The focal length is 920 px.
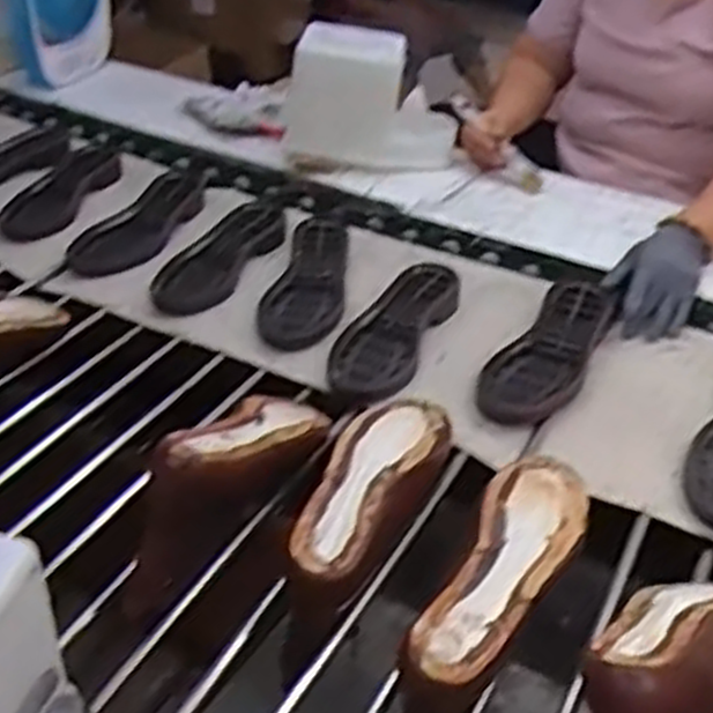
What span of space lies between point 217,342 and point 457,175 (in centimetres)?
52.9

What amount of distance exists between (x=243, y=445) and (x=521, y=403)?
36.2 cm

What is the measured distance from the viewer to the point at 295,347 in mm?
1072

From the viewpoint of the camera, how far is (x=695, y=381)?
102.8 centimetres

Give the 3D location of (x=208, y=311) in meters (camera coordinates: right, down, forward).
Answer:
(-0.178, -0.054, 1.101)

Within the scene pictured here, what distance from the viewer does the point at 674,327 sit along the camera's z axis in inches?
44.11

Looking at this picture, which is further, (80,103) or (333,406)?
(80,103)

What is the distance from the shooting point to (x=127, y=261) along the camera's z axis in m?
1.19

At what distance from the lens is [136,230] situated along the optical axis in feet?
4.12

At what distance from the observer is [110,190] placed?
1367mm

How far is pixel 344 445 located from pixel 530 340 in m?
0.34

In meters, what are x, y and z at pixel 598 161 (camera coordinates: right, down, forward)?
(0.381, -0.309, 1.480)

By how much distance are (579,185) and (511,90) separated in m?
0.25

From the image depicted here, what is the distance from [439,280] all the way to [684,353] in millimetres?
292

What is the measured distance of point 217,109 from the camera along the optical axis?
1631 mm

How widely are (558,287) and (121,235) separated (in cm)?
58.4

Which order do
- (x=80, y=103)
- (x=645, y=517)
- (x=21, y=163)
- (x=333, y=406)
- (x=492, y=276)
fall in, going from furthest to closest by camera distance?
(x=80, y=103), (x=21, y=163), (x=492, y=276), (x=333, y=406), (x=645, y=517)

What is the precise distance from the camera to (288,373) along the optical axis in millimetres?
1039

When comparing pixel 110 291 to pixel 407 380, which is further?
pixel 110 291

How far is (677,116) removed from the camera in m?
1.34

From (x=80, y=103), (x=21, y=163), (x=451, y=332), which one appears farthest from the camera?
(x=80, y=103)

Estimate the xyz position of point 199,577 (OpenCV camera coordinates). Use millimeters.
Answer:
(-130, 182, 758)

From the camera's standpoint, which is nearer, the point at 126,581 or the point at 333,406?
the point at 126,581
